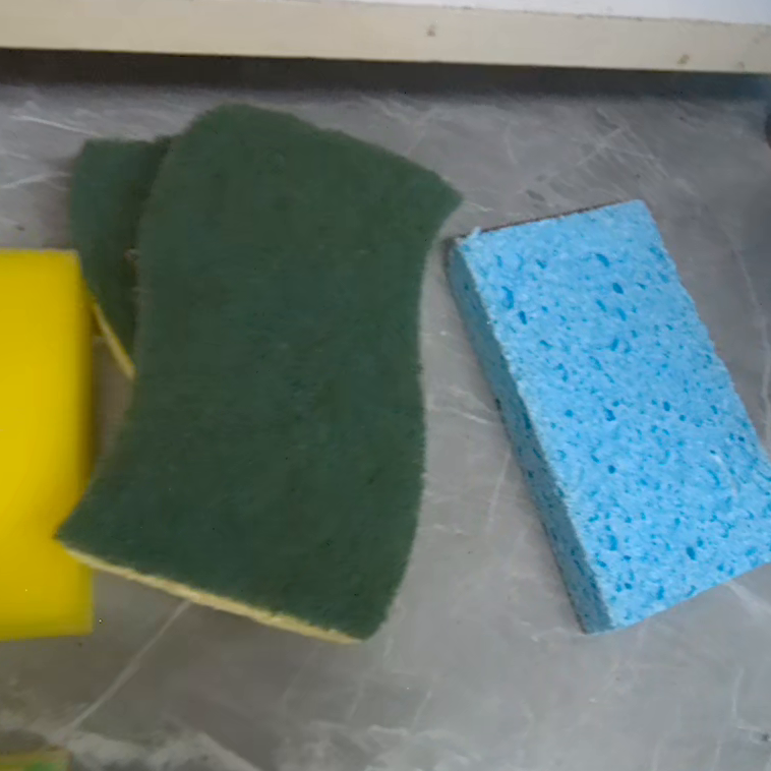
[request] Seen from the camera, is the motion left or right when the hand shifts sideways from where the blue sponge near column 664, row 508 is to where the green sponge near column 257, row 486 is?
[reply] left
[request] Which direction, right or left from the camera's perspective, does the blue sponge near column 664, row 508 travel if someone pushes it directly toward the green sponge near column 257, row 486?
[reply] left
